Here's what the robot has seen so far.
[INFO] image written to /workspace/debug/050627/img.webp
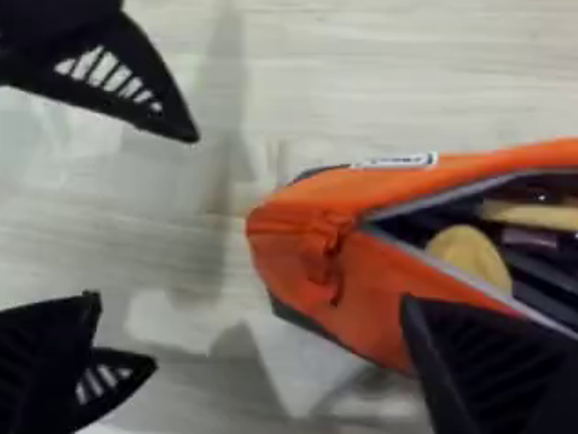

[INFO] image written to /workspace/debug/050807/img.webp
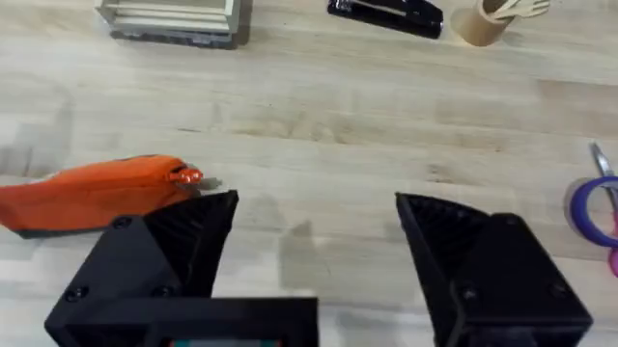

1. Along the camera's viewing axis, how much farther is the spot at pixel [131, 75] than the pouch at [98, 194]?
Approximately 0.130 meters.
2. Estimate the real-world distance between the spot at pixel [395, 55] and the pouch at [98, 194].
Approximately 0.459 meters.
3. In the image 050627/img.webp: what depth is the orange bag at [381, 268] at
Approximately 0.247 meters.
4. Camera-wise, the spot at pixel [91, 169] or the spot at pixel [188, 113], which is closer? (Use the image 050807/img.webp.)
The spot at pixel [91, 169].
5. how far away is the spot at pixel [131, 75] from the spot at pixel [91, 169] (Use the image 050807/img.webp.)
Approximately 0.183 meters.
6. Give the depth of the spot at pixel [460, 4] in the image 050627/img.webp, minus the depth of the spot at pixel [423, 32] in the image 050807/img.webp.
-0.202 meters.
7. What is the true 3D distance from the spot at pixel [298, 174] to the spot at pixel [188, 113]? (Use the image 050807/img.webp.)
Approximately 0.189 meters.
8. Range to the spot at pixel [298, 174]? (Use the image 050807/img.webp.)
Approximately 0.507 meters.
